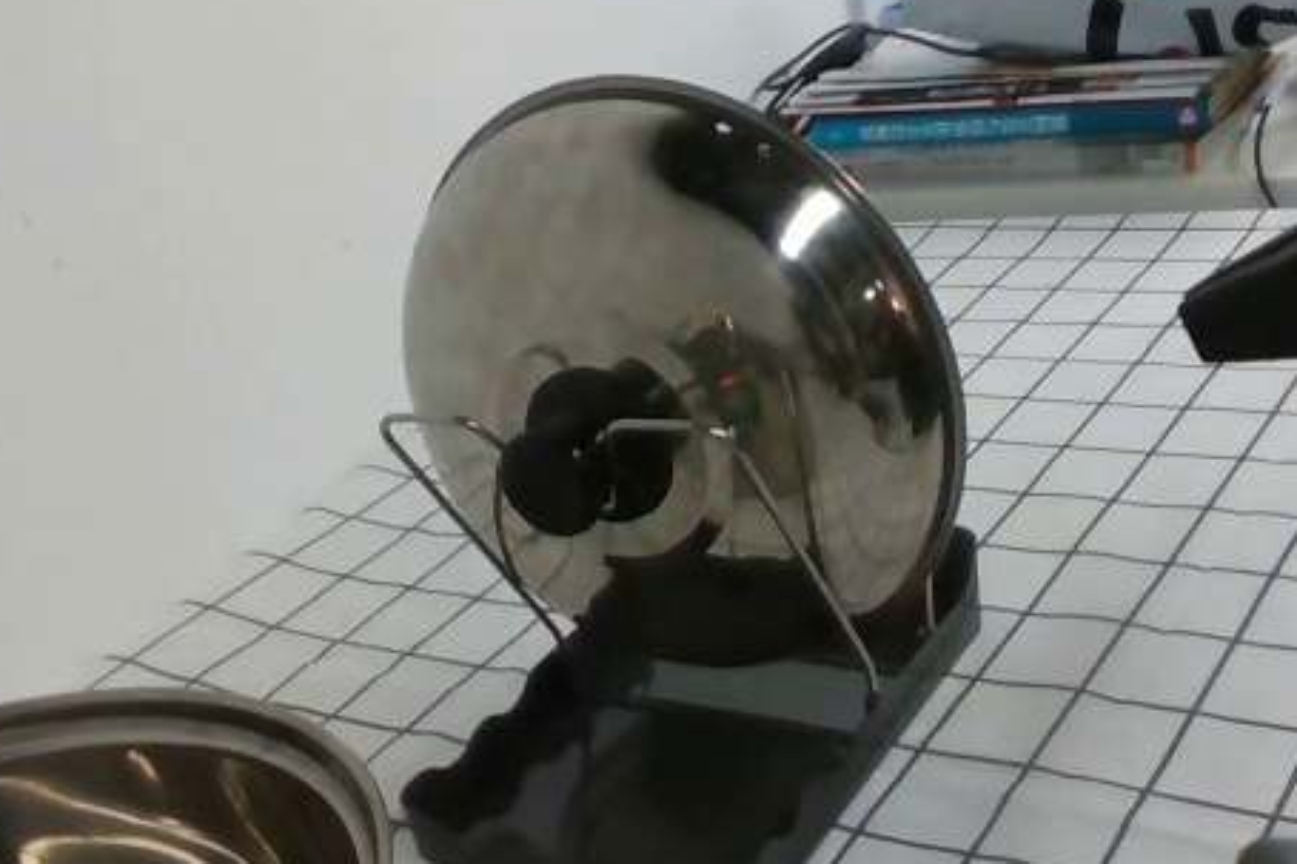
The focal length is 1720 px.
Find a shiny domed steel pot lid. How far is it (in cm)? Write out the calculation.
Position in the image: (639, 249)
Edge pixels: (652, 82), (711, 623)
Apparent size = sqrt((711 - 652)**2 + (623 - 82)**2) = 544 px
True size ~ 17.9 cm
Distance = focal length * true size / apparent size = 1720 * 17.9 / 544 = 56.6 cm
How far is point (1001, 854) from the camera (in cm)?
53.5
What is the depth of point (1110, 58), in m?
1.112
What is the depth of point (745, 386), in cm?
52.0
